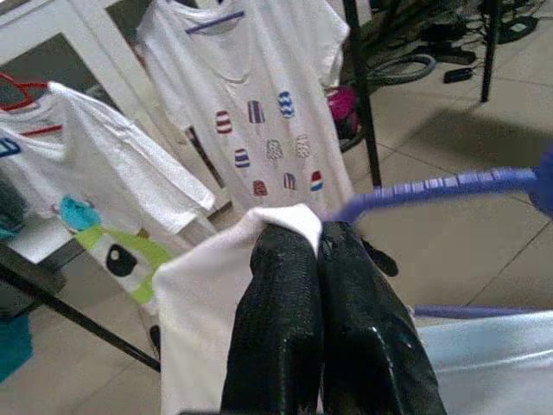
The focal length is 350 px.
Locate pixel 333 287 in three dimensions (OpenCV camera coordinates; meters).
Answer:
(0.010, 0.015, 0.068)

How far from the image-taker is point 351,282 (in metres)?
0.07

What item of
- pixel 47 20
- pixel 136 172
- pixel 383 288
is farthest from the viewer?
pixel 47 20

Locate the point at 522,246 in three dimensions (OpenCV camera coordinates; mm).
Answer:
(598, 95, 872)

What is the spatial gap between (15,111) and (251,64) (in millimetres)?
385

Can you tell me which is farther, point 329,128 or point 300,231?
point 329,128

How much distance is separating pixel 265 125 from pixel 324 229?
66.3cm

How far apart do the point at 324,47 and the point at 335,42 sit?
2.1cm

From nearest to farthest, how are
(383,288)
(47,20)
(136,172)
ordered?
(383,288)
(136,172)
(47,20)

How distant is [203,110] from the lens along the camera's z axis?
711 millimetres

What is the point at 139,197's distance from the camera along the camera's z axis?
0.57 m

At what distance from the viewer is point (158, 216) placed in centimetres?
58.7

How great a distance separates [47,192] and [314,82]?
21.02 inches

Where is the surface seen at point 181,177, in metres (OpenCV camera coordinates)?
(-0.158, -0.049, 0.565)

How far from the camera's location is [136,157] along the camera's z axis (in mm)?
544

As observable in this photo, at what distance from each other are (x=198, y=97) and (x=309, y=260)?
2.235 ft

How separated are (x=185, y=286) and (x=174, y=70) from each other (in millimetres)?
619

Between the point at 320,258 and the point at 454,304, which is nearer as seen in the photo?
the point at 320,258

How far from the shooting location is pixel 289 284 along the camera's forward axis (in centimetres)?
6.6

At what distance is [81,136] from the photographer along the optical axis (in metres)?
0.53

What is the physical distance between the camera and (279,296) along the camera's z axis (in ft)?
0.21

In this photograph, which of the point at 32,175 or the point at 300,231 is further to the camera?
the point at 32,175

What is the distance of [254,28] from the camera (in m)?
0.60
